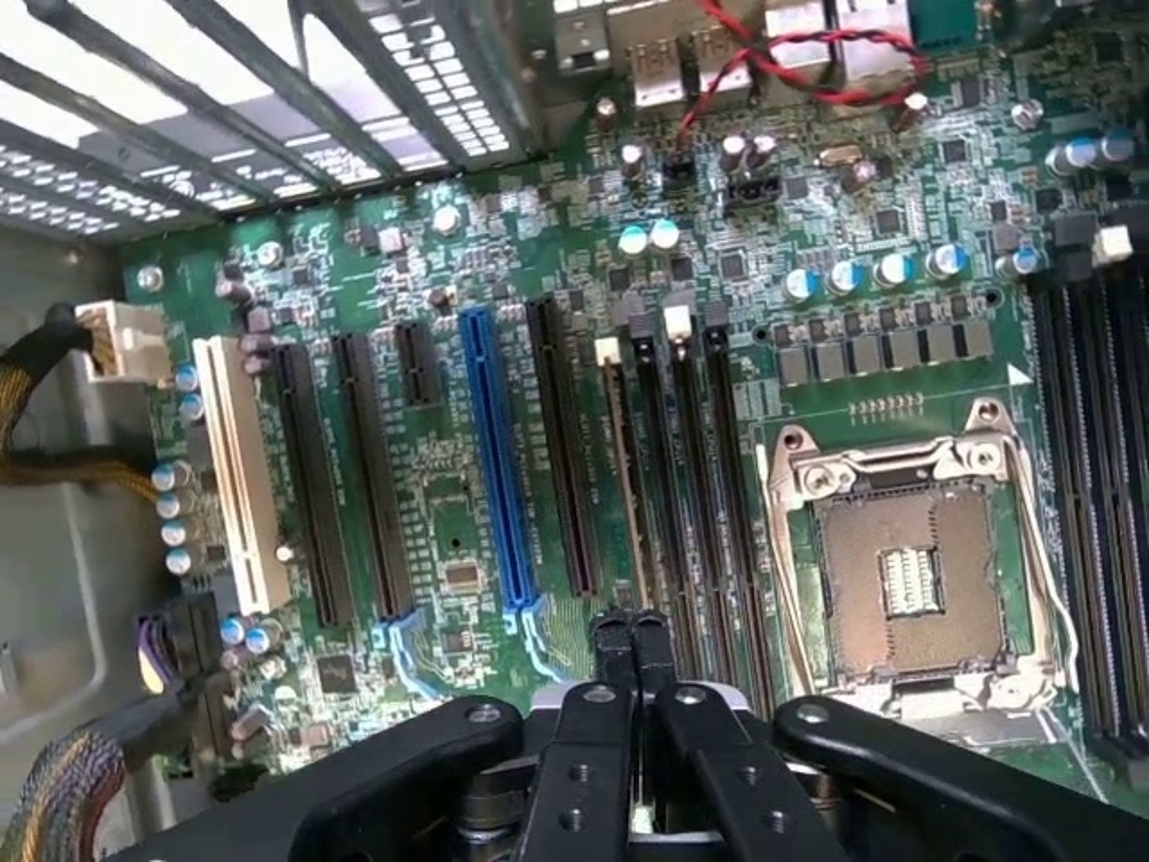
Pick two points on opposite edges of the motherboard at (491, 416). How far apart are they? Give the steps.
True span: about 27.8 cm
Edge pixels: (153, 416), (1054, 416)
Span in the image = 1054 - 153 = 901 px
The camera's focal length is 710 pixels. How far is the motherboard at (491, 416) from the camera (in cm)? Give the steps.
Distance from the camera = focal length * true span / span in the image = 710 * 27.8 / 901 = 21.9 cm
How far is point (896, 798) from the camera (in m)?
0.089
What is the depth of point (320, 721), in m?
0.232
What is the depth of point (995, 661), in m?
0.205
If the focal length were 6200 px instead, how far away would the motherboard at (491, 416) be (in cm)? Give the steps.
Distance from the camera = focal length * true span / span in the image = 6200 * 27.8 / 901 = 191.3 cm
